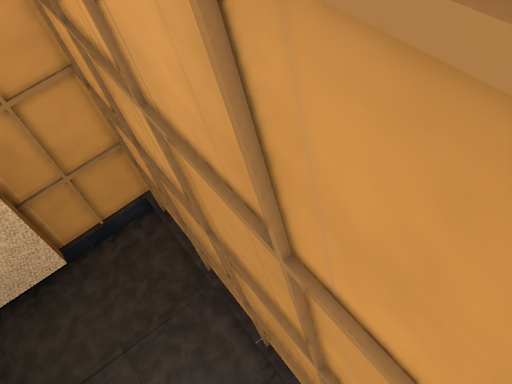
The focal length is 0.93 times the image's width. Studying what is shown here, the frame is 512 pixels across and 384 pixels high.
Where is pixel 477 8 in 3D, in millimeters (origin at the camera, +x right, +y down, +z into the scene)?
(46, -38, 100)

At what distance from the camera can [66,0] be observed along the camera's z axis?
681 mm

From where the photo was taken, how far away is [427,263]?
0.703 ft

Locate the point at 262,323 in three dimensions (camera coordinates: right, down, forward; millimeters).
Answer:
(14, 283, 1027)

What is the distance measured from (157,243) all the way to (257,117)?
4.515ft

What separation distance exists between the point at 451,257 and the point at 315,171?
0.09 meters

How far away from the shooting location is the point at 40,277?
153.0cm

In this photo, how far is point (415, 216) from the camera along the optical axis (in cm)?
19.8

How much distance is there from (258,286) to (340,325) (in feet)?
1.23

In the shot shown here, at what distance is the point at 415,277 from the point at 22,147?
4.323 feet

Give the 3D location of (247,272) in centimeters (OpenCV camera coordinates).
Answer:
(-1.4, 13.1, 77.5)

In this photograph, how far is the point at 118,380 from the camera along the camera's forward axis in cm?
134.1

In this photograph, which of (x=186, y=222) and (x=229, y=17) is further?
(x=186, y=222)

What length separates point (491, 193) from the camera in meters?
0.15

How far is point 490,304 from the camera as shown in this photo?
18.9 cm

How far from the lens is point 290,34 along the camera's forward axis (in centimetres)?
19.6

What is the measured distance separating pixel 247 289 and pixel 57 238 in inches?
35.72

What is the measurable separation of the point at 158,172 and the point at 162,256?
2.240 ft

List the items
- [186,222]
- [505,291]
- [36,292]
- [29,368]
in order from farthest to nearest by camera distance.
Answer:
1. [36,292]
2. [29,368]
3. [186,222]
4. [505,291]

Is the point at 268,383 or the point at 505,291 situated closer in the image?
the point at 505,291

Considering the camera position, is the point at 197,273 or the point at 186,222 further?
the point at 197,273

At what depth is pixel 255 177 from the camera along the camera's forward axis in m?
0.33

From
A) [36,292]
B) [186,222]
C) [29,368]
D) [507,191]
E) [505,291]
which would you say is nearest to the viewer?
[507,191]
